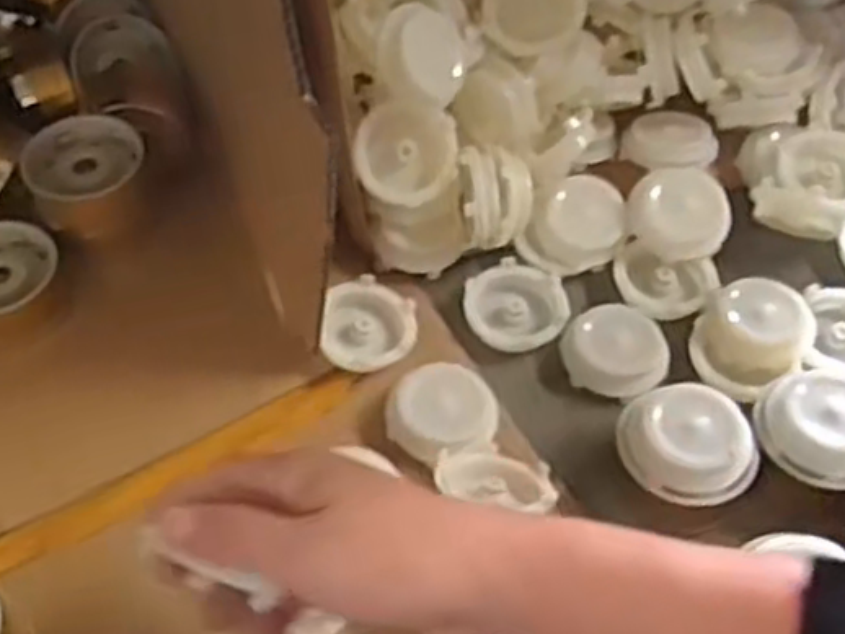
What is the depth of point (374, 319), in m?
0.562
